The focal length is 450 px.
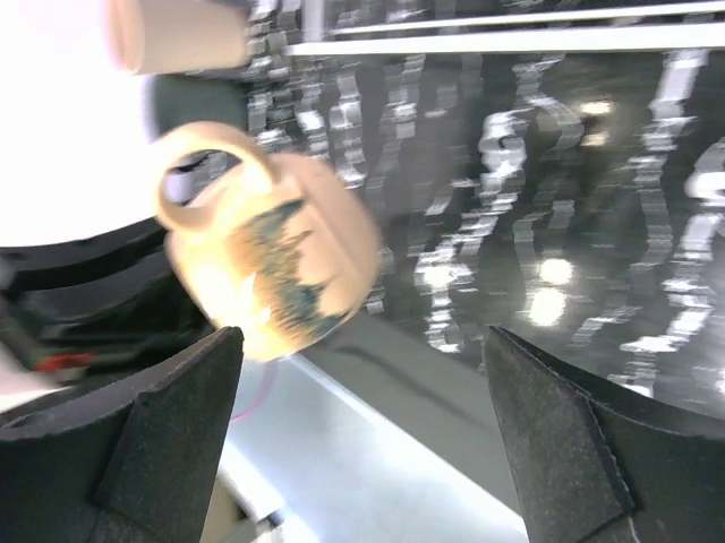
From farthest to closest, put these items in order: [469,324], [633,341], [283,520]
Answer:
[283,520], [469,324], [633,341]

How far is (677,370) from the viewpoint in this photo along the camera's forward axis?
0.873ft

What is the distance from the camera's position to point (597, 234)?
11.03 inches

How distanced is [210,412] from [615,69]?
274mm

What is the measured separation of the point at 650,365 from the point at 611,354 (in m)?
0.024

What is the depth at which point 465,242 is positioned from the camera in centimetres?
35.7

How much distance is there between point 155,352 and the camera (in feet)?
0.728

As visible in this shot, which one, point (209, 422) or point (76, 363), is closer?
point (209, 422)

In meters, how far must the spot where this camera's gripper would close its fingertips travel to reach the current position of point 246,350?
0.091

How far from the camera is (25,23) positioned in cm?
55.5

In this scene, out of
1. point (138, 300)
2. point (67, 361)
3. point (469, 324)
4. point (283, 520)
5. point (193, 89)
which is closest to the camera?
point (67, 361)

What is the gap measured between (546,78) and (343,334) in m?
0.328

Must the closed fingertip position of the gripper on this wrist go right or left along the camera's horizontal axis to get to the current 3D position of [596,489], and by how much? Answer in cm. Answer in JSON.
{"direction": "right", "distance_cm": 4.1}

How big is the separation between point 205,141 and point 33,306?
101mm

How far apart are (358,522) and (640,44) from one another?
61.3 centimetres

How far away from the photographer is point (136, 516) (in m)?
0.080

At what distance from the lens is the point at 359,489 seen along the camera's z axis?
0.570 meters

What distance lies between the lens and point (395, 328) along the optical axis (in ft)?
1.448

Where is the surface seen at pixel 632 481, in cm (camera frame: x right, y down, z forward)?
(4.0, 3.1, 6.5)

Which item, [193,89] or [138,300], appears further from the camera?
[193,89]

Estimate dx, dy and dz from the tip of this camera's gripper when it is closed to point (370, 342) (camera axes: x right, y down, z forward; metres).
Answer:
(0.006, 0.051, 0.323)

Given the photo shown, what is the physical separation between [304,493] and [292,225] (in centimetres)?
62.5

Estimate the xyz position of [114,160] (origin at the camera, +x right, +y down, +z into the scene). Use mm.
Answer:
(-389, -180, 678)

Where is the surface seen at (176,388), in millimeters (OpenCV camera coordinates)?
(-42, 25, 97)

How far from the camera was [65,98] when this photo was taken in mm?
608

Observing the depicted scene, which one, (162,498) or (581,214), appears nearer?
(162,498)

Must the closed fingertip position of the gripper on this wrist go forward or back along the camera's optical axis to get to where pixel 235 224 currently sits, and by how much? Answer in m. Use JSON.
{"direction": "forward", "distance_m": 0.045}
